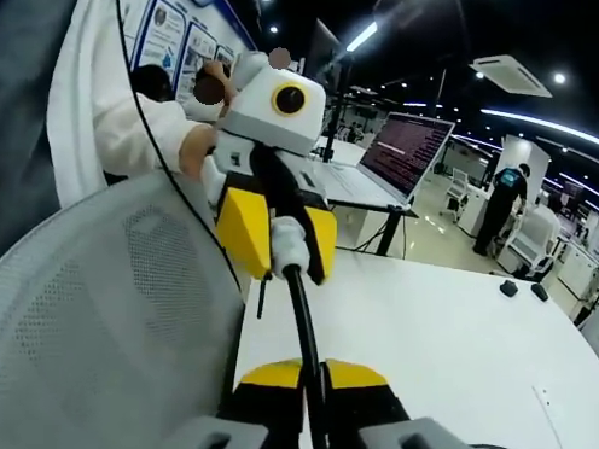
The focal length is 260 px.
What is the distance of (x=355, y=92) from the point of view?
491.7 cm

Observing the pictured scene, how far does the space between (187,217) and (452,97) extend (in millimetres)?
5613

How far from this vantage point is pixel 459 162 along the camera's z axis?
4.736 m

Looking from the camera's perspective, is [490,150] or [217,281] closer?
[217,281]

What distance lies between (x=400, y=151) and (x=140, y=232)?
25.83 inches

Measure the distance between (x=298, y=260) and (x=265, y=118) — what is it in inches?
4.50

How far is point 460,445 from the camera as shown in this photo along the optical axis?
35 mm

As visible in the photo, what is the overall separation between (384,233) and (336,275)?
32.0cm

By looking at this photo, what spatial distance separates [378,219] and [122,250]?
1933 mm

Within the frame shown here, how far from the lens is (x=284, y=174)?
0.569 ft

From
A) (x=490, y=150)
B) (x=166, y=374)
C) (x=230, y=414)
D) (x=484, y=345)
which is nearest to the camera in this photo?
(x=230, y=414)

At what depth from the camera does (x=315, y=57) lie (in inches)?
47.02

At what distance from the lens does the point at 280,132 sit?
0.185m

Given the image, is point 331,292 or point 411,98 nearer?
point 331,292

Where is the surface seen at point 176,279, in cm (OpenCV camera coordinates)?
(-14.1, 5.9, 26.3)

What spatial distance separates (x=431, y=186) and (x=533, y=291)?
480.5 cm

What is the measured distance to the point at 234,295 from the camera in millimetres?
389

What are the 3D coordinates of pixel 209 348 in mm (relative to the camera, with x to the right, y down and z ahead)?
(-118, 154, 284)

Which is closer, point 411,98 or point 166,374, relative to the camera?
point 166,374

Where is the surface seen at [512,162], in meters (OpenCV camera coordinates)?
(4.516, -1.498, 3.953)

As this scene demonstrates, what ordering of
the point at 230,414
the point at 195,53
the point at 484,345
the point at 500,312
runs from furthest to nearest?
the point at 195,53 > the point at 500,312 > the point at 484,345 > the point at 230,414

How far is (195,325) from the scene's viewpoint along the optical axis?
0.891 feet

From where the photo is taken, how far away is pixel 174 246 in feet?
0.881
